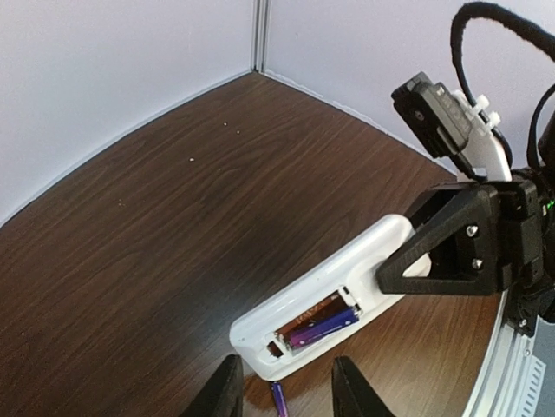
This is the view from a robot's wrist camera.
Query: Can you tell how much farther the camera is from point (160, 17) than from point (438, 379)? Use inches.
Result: 5.8
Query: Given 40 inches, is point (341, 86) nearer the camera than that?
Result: yep
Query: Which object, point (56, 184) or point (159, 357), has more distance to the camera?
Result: point (56, 184)
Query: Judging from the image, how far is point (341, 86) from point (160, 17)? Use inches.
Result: 16.7
